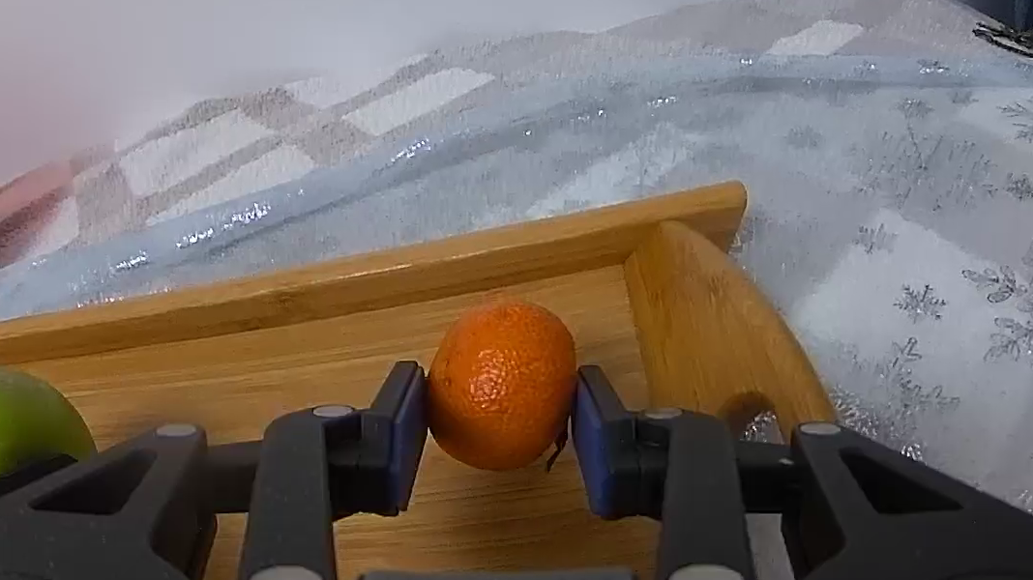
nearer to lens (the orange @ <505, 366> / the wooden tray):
The orange
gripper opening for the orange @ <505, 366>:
2.7cm
